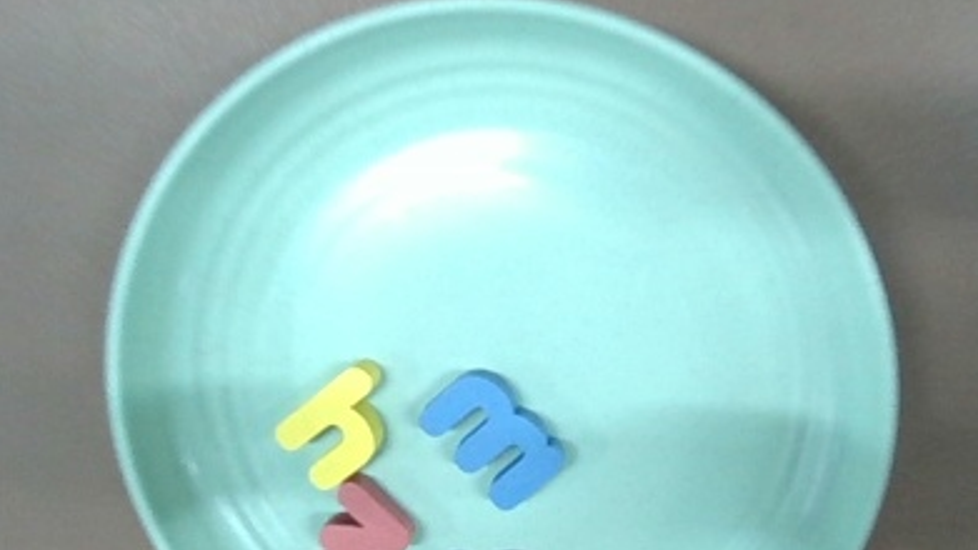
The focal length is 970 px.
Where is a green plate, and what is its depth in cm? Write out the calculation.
Position in the image: (516, 188)
Opposite edges: (108, 338), (893, 358)
Size in the image = √((893 - 108)² + (358 - 338)²) = 785 px
Real size ≈ 19.6 cm
Depth = focal length × real size / size in the image = 970 × 19.6 / 785 = 24.2 cm
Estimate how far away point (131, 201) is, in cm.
26.7
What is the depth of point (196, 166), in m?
0.239
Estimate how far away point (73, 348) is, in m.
0.278
